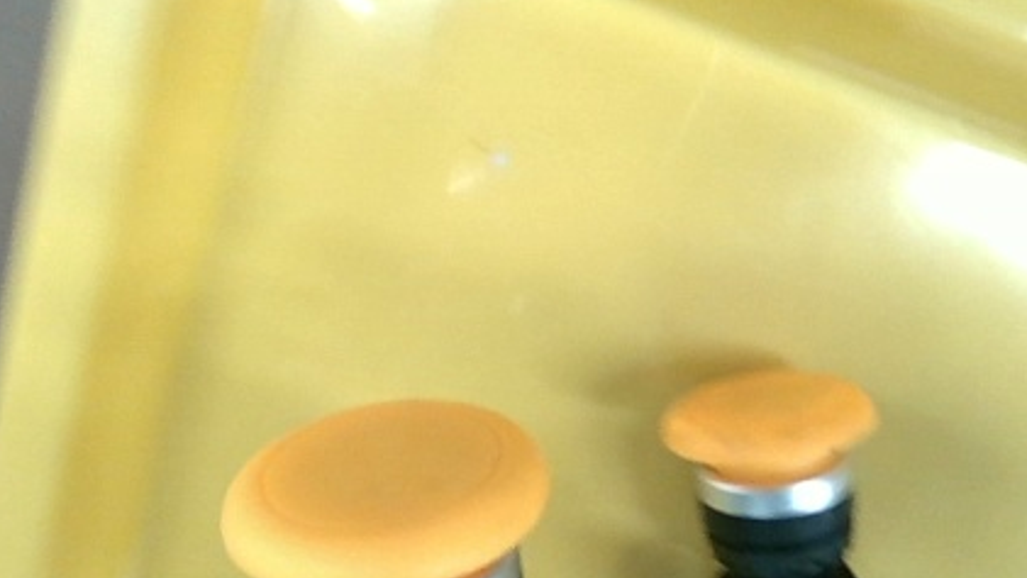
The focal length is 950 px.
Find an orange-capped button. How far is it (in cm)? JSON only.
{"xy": [386, 501], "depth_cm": 12.2}
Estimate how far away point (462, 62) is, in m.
0.179
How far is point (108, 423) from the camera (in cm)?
18.3
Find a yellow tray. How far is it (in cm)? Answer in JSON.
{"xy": [550, 120], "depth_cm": 18.2}
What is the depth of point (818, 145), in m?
0.184
